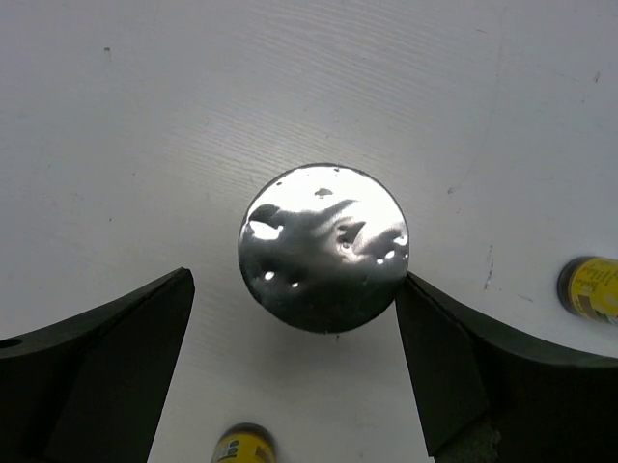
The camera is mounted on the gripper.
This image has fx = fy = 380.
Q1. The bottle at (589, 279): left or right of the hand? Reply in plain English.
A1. It's right for the bottle at (589, 279).

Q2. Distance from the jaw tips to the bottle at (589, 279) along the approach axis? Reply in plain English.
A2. It's 5.3 cm.

